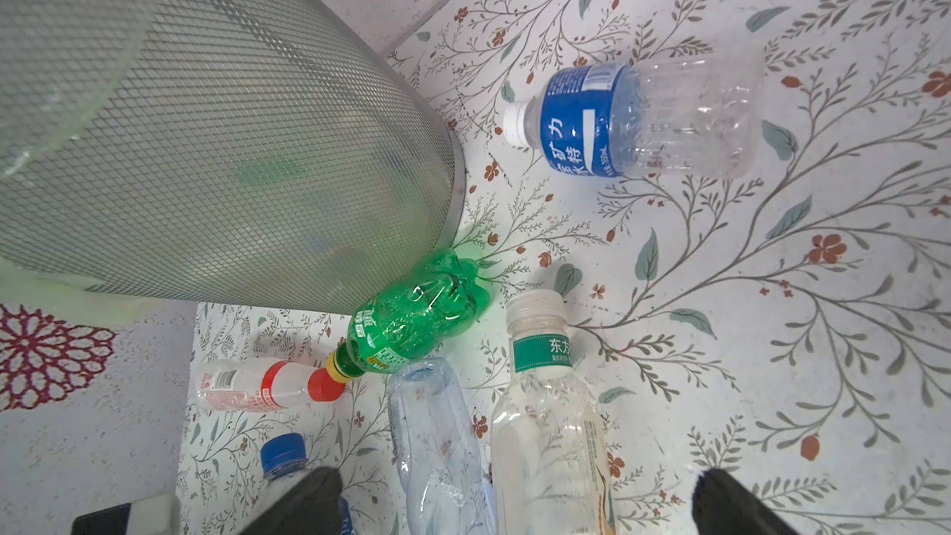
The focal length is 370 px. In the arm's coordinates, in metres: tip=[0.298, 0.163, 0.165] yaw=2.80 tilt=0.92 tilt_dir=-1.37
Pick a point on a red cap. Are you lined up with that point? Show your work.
Red cap: at (323, 387)
Spot straight below the gripper: (670, 441)
Offset right in the picture ≈ -0.313 m
Offset up in the picture ≈ 0.029 m
Picture right, in the arm's axes = (cos(yaw), sin(yaw)) = (cos(2.80), sin(2.80)) = (-0.942, 0.335)
Picture up, in the arm's axes = (-sin(yaw), cos(yaw)) = (-0.335, -0.942)
Move = offset right × picture right + offset up × picture up = -0.313 × (-0.942, 0.335) + 0.029 × (-0.335, -0.942) = (0.285, -0.132) m
Goal = tip + move = (0.298, 0.163) + (0.285, -0.132) = (0.583, 0.031) m
Length of the move = √(0.285² + (-0.132)²) = 0.314 m
Lined up (within 0.02 m)? 0.314 ≥ 0.02, so no
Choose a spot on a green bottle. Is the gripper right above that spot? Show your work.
Green bottle: at (434, 304)
Spot straight below the gripper: (670, 441)
Offset right in the picture ≈ -0.147 m
Offset up in the picture ≈ 0.084 m
Picture right, in the arm's axes = (cos(yaw), sin(yaw)) = (cos(2.80), sin(2.80)) = (-0.942, 0.335)
Picture up, in the arm's axes = (-sin(yaw), cos(yaw)) = (-0.335, -0.942)
Move = offset right × picture right + offset up × picture up = -0.147 × (-0.942, 0.335) + 0.084 × (-0.335, -0.942) = (0.110, -0.128) m
Goal = tip + move = (0.298, 0.163) + (0.110, -0.128) = (0.408, 0.035) m
Length of the move = √(0.110² + (-0.128)²) = 0.169 m
Lined up (within 0.02 m)? 0.169 ≥ 0.02, so no
